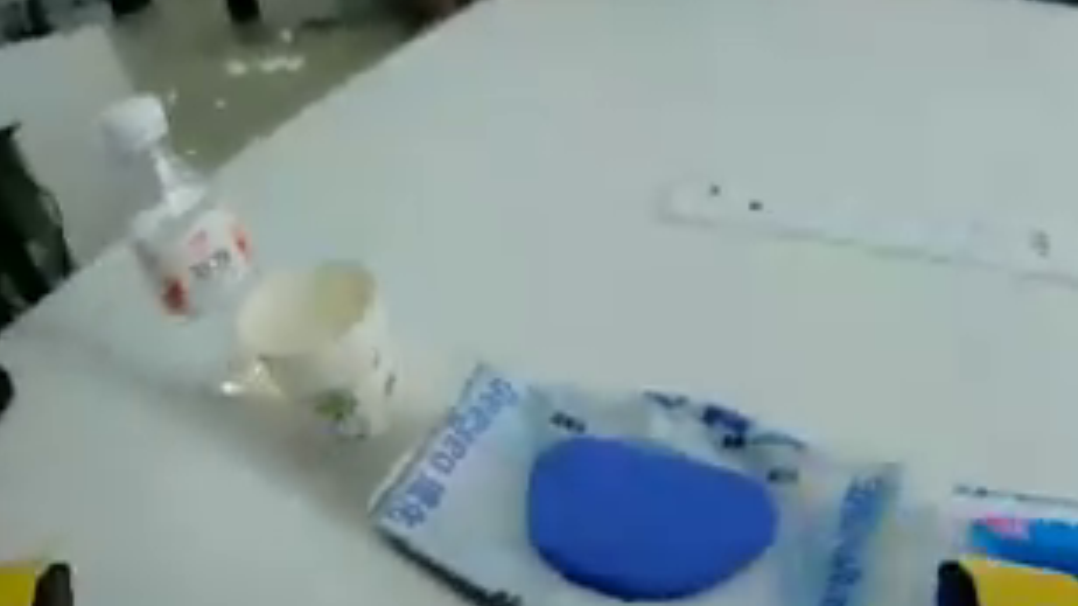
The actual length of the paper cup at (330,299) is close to 8.0 cm.
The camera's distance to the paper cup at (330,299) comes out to 35.6 cm.
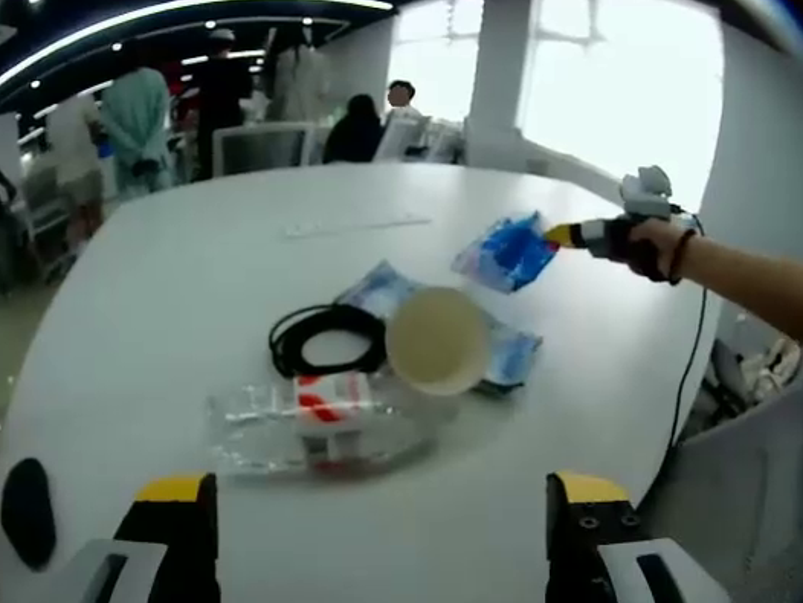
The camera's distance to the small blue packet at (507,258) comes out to 35.0 cm.
